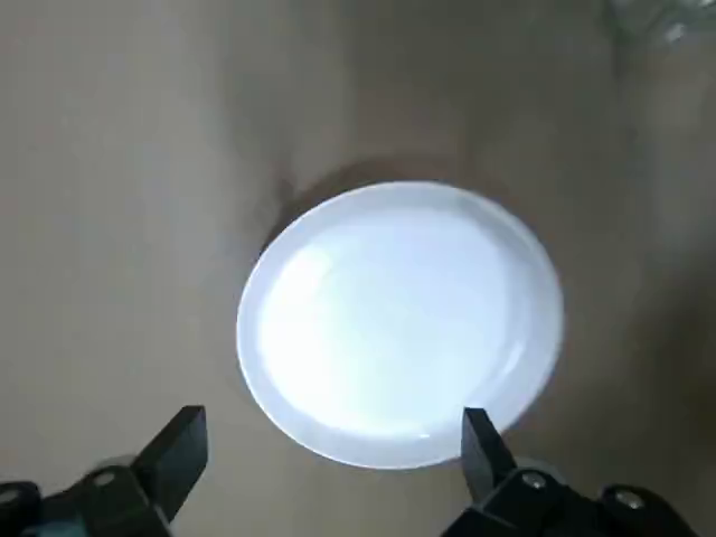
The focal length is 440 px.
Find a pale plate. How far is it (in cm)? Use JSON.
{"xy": [399, 324], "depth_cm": 26.7}
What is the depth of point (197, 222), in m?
0.241
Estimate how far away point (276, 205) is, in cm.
23.9
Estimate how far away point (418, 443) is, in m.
0.295
